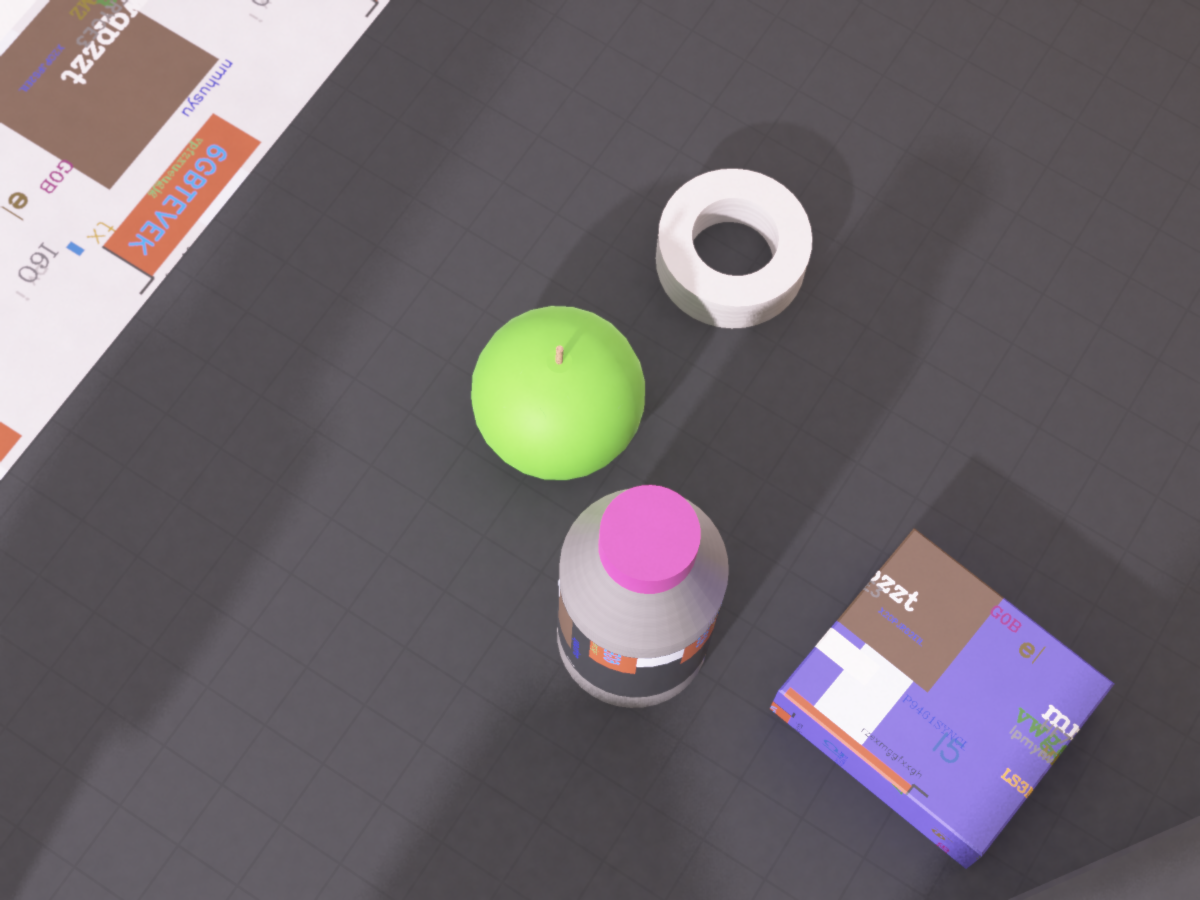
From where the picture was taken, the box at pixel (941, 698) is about 65.5 cm away.
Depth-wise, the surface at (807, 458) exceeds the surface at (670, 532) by 12.8 cm.
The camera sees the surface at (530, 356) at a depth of 66.4 cm.
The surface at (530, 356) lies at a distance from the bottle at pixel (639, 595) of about 10.9 cm.
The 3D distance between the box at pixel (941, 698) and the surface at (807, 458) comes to 10.5 cm.
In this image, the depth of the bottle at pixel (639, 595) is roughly 59.4 cm.
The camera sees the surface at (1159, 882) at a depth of 65.2 cm.
